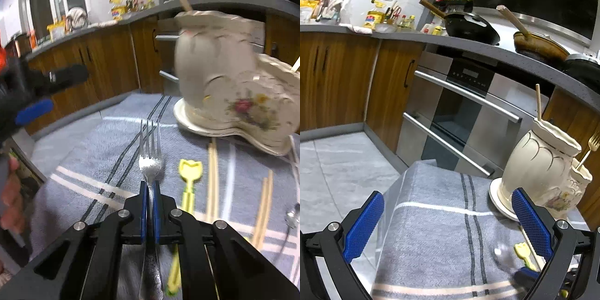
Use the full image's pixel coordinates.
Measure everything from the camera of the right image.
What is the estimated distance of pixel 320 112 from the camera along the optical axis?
0.808 metres

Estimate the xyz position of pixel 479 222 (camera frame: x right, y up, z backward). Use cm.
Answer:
(4.2, -10.4, -21.4)

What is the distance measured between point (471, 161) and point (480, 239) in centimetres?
39.9

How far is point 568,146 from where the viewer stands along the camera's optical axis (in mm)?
159

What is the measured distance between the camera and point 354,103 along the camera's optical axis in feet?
3.243

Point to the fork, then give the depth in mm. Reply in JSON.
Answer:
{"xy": [501, 255], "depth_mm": 174}

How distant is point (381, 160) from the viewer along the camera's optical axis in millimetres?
999

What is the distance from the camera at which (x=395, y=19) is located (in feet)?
3.337

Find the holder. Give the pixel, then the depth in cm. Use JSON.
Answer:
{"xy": [538, 173], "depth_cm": 18.2}

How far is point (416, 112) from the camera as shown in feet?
2.475

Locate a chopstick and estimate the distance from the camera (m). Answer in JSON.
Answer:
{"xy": [538, 101], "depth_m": 0.199}

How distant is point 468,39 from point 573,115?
2.379 feet

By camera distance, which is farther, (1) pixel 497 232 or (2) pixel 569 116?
(2) pixel 569 116

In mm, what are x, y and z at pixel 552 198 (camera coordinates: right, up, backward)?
(155, -74, -204)

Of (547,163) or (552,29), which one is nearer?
(547,163)

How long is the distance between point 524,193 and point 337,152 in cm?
111.6

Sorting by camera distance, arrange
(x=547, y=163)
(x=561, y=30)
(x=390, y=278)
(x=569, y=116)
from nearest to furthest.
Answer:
(x=390, y=278)
(x=547, y=163)
(x=569, y=116)
(x=561, y=30)

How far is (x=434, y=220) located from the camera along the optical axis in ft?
0.636

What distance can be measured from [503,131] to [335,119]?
3.545 feet

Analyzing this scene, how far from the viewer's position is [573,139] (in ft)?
0.644

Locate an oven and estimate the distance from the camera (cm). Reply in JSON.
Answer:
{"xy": [462, 109], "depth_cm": 60.0}
